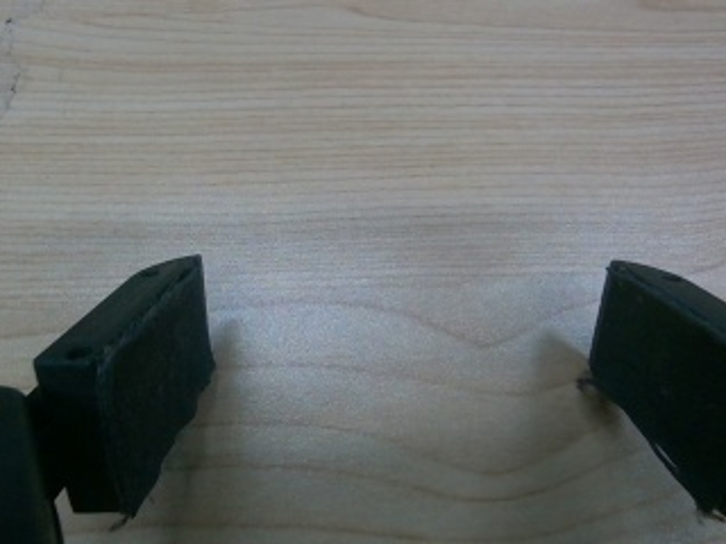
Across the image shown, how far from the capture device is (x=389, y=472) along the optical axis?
99mm

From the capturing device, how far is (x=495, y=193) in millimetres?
125

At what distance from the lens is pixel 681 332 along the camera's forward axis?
0.075 meters

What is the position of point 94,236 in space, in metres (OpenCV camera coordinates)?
(-0.067, -0.009, 0.121)

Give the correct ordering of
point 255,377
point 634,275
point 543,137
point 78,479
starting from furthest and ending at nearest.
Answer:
point 543,137
point 255,377
point 634,275
point 78,479

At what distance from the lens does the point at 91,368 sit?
0.060 m

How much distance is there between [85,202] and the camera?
12.5cm

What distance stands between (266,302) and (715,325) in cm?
8.5

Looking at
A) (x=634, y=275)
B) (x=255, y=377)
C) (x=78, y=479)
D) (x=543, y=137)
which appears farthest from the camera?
(x=543, y=137)

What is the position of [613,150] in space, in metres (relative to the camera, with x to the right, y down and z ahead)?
(0.065, -0.032, 0.129)

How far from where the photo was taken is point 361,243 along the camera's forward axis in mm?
121

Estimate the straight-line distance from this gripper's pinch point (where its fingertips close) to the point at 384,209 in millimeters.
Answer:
26

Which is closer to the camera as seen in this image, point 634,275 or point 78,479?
point 78,479

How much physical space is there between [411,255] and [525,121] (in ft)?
0.164

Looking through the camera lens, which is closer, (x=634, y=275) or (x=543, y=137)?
(x=634, y=275)

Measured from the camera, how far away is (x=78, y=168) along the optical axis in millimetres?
130

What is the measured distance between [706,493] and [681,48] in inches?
5.14

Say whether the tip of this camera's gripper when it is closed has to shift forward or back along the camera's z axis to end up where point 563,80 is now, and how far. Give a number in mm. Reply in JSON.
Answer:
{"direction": "forward", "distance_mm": 26}

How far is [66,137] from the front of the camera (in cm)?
13.4

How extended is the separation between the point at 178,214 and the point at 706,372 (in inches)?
4.48

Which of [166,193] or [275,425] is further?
[166,193]

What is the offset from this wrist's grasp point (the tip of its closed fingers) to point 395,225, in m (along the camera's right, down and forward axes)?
(0.000, -0.019, 0.010)

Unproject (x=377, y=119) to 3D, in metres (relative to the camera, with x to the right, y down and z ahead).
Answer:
(0.004, -0.043, 0.137)

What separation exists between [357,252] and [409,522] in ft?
0.196

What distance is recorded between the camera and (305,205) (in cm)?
12.5

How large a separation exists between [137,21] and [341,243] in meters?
0.103

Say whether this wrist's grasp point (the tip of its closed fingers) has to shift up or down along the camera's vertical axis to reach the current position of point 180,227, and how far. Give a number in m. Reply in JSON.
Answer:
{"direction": "up", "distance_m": 0.019}
